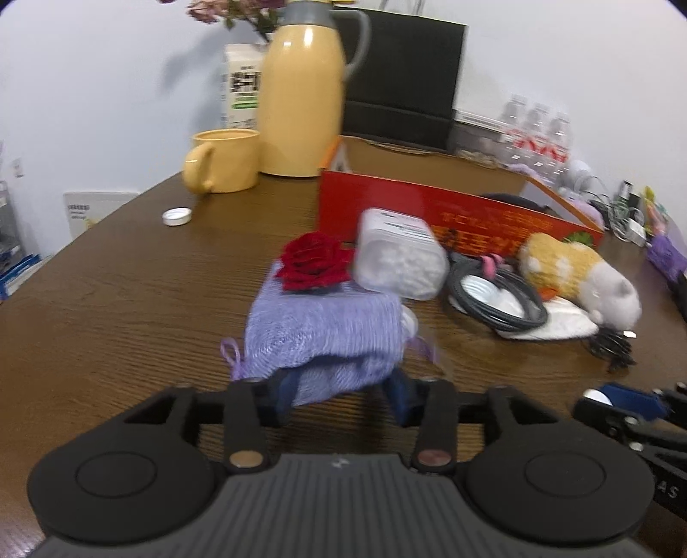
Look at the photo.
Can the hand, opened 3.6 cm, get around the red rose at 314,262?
no
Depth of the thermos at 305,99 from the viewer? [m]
0.413 m or so.
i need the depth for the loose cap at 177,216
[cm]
Close to 31.5 cm.
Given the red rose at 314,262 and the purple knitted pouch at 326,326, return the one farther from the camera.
Looks like the red rose.
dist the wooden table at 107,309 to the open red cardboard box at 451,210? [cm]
Straight line: 30.7 cm.
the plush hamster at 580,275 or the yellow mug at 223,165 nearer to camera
Should be the plush hamster.
